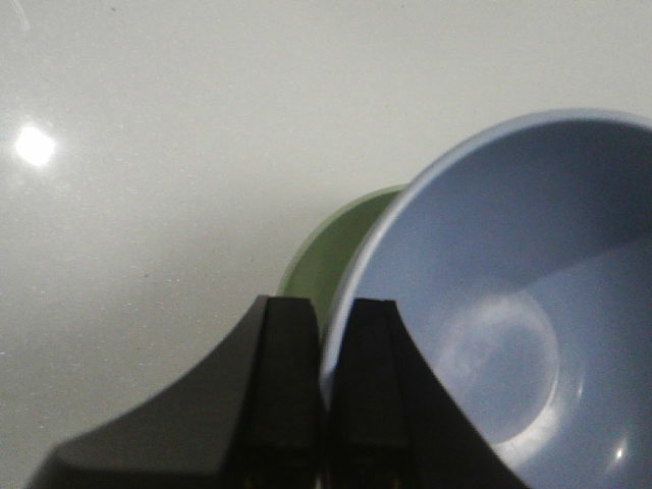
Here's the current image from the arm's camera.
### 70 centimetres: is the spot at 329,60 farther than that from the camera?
Nope

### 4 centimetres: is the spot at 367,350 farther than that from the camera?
Yep

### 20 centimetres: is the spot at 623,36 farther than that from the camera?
Yep

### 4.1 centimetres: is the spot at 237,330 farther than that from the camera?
Yep

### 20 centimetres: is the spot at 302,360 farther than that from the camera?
Nope

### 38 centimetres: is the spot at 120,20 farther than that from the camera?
Nope

